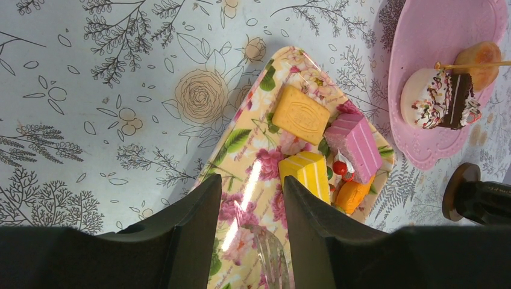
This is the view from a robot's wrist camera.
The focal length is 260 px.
Should a person facing the camera turn left to look at the pink cake? yes
Would someone who claims the pink cake lies right of the image centre be mistaken? no
